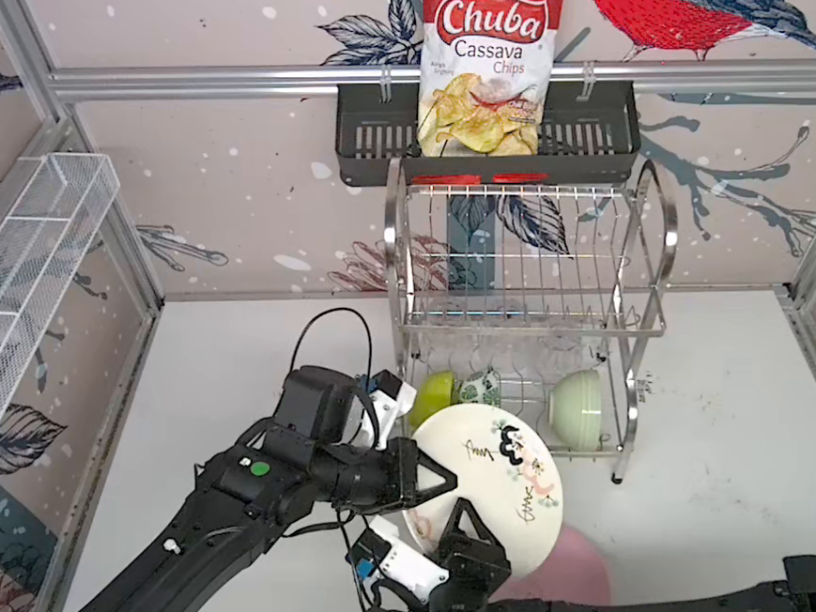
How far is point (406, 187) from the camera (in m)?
0.900
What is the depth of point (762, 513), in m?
0.957
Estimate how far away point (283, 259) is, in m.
1.230
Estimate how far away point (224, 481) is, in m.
0.559
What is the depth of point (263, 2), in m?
0.896
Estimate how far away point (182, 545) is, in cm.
50.4
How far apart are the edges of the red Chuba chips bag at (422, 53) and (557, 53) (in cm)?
17.1
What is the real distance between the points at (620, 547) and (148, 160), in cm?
91.7
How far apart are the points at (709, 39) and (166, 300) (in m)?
0.995
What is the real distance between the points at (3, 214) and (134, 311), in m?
0.432
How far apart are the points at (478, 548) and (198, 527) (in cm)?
26.8
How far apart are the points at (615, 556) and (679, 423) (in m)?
0.254
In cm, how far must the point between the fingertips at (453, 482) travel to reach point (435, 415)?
7.8
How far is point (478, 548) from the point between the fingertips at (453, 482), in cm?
10.8
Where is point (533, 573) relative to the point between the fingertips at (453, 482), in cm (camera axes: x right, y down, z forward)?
8.6, 9.3, -2.4
